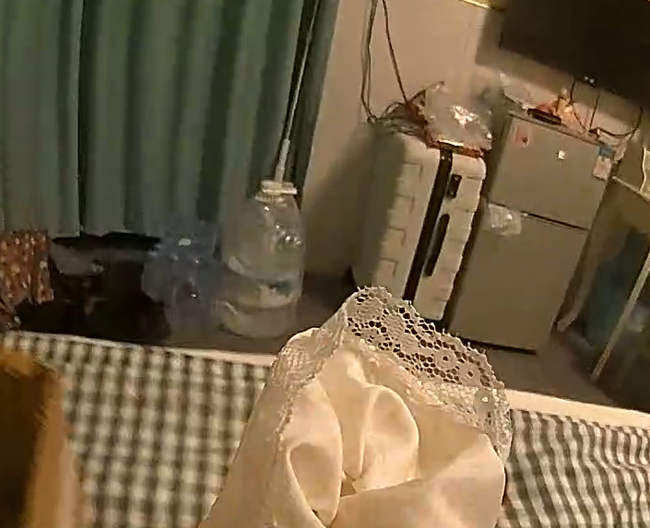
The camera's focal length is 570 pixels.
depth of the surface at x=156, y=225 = 2.2 m
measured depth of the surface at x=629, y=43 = 1.8 m
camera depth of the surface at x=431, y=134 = 1.7 m
